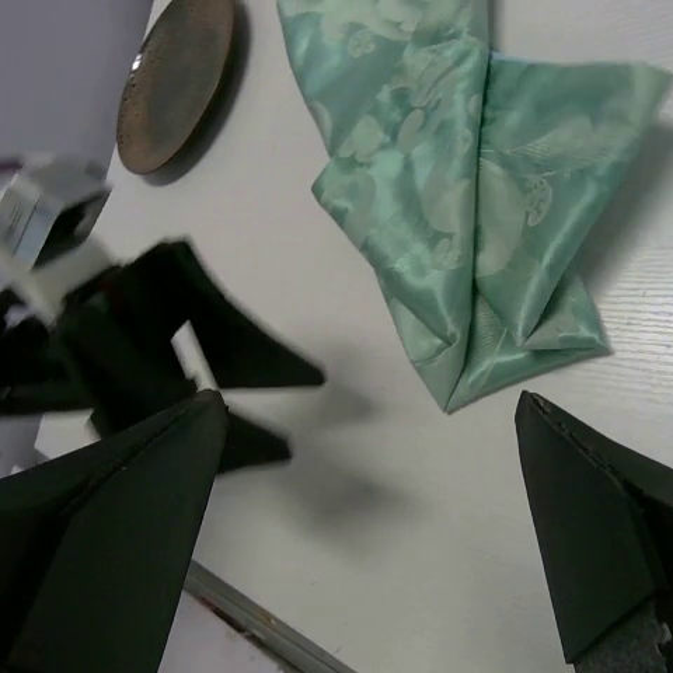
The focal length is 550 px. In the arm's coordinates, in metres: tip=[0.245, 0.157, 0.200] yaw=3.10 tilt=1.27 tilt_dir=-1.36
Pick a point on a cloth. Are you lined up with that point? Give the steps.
Cloth: at (477, 182)
Going straight down, the gripper lands at: (597, 458)
Error right in the image: about -0.052 m
Error up in the image: about 0.174 m
Image right, in the arm's axes = (cos(yaw), sin(yaw)) = (cos(3.10), sin(3.10)) = (-0.999, 0.042)
Image up, in the arm's axes = (-sin(yaw), cos(yaw)) = (-0.042, -0.999)
Move = error right * image right + error up * image up = -0.052 * (-0.999, 0.042) + 0.174 * (-0.042, -0.999) = (0.045, -0.176) m
Goal = tip + move = (0.245, 0.157) + (0.045, -0.176) = (0.290, -0.019) m
Distance to move = sqrt(0.045^2 + (-0.176)^2) = 0.182 m
Lined up (within 0.02 m)? 0.182 >= 0.02, so no
